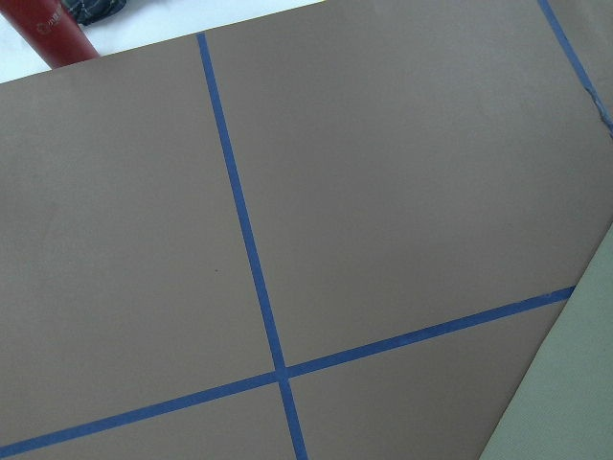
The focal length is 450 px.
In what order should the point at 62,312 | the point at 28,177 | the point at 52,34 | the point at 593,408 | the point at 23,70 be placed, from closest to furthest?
the point at 593,408, the point at 62,312, the point at 28,177, the point at 52,34, the point at 23,70

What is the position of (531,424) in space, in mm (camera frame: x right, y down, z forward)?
(200, 171, 396)

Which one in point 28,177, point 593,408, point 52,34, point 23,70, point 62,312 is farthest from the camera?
point 23,70

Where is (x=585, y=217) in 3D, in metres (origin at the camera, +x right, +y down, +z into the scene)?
(0.281, -0.016, 0.447)

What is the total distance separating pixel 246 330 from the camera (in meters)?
0.429

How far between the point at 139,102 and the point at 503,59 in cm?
41.2

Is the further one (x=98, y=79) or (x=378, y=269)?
(x=98, y=79)

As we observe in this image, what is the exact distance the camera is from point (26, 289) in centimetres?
44.7

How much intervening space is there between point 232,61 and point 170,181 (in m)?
0.159

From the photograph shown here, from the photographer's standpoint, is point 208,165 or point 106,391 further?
point 208,165

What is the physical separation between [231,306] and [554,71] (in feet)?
1.425

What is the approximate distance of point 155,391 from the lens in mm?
416

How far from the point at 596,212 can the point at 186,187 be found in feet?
1.381

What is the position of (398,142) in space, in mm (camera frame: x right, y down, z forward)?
(98, -97, 477)

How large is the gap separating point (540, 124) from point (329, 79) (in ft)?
0.764

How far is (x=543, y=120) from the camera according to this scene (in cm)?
47.9

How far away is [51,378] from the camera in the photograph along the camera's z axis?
0.423 m

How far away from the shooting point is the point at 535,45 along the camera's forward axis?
50.4 cm

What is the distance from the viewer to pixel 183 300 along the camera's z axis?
43.8 centimetres

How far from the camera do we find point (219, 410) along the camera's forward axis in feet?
1.345

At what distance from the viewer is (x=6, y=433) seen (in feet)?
1.346

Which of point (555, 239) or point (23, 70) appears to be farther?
point (23, 70)

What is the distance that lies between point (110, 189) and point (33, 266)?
109mm
